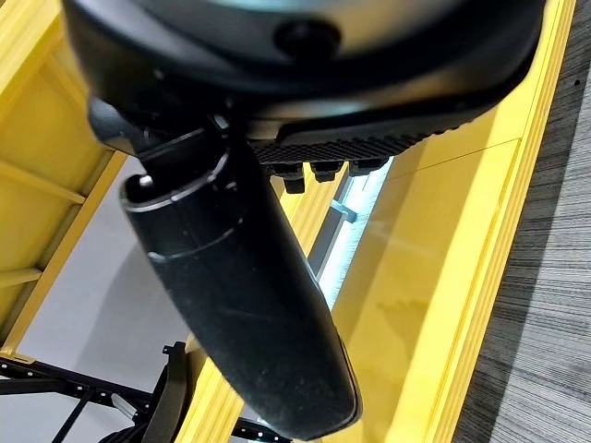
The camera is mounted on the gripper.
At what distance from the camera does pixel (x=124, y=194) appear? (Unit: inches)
2.5 inches
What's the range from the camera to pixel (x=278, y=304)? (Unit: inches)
2.9 inches
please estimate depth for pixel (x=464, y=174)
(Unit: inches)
25.9 inches
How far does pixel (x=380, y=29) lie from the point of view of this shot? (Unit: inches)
1.8 inches
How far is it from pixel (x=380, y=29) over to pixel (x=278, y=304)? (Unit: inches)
2.4 inches
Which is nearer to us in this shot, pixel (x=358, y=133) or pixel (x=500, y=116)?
Pixel (x=358, y=133)
